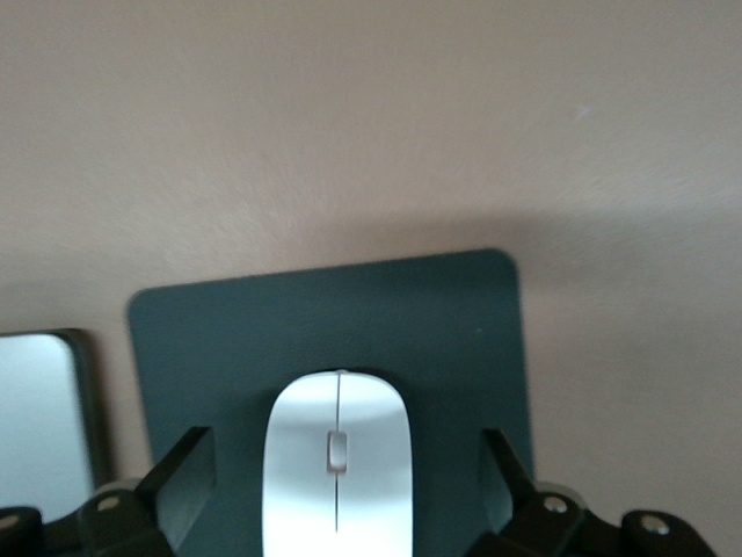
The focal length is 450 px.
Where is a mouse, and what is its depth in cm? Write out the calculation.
Position in the image: (339, 447)
Edge pixels: (263, 463), (410, 463)
Apparent size = 410 - 263 = 147 px
True size ~ 5.5 cm
Depth = focal length * true size / apparent size = 450 * 5.5 / 147 = 16.8 cm
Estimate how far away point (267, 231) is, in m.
0.182
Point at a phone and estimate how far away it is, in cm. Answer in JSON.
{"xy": [55, 463], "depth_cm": 18.0}
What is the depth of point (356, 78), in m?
0.178
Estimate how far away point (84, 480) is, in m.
0.181
